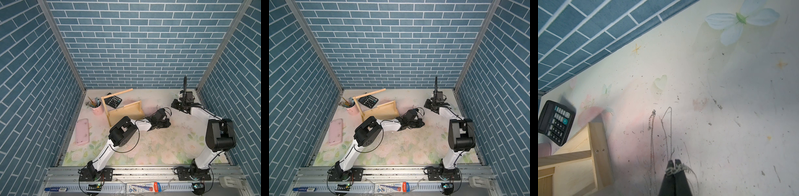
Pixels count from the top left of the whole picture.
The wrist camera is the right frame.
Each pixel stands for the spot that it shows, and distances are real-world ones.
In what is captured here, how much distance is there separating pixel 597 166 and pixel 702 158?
23.7 cm

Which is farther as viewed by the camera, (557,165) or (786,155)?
(557,165)

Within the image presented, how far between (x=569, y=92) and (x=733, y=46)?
23.00 inches

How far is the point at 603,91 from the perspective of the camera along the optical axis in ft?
1.173

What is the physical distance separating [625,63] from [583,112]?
220mm

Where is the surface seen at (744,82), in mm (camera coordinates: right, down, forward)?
(127, -25, 180)

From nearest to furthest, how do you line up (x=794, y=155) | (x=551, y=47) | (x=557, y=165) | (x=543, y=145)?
(x=794, y=155) → (x=557, y=165) → (x=551, y=47) → (x=543, y=145)

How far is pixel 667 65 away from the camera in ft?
0.857

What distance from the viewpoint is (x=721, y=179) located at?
0.166 m

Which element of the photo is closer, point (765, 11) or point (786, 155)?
point (786, 155)

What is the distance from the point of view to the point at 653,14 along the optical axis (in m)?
0.306

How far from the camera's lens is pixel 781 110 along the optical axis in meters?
0.151

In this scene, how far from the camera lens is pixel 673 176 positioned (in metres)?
0.073

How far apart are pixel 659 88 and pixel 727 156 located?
18.0 centimetres

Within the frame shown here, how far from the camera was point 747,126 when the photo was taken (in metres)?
0.166

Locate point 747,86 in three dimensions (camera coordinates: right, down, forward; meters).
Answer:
(0.130, -0.018, 0.177)

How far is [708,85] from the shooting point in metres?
0.206
